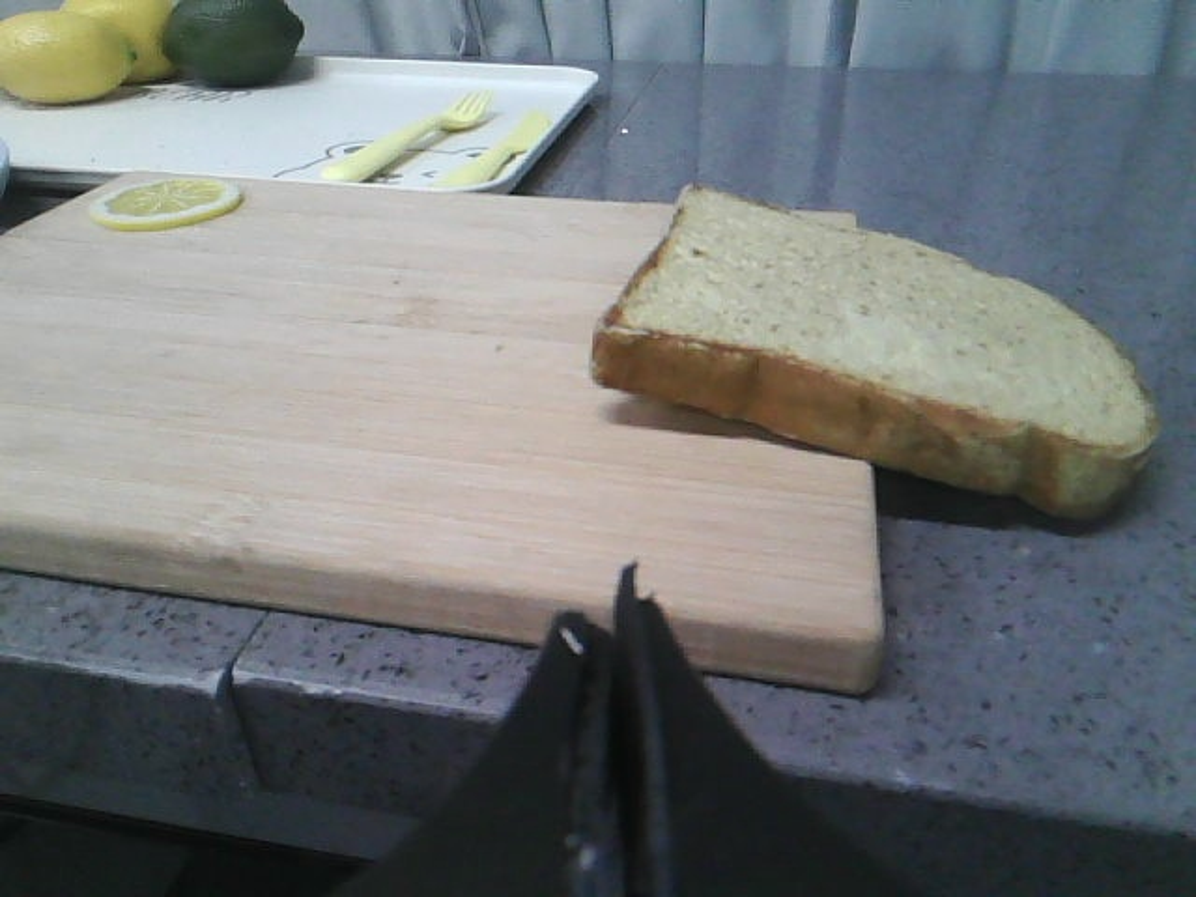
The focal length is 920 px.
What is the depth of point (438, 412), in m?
0.250
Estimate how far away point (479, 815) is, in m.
0.072
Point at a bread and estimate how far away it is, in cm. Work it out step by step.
Pixel: (845, 337)
Edge pixels: (632, 276), (1156, 428)
Apparent size = √((1156 - 632)² + (428 - 276)²) = 546 px
Real size ≈ 13.8 cm
Depth = focal length × real size / apparent size = 920 × 13.8 / 546 = 23.3 cm
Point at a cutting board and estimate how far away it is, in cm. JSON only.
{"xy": [318, 400], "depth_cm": 25.6}
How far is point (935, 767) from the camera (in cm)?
17.3
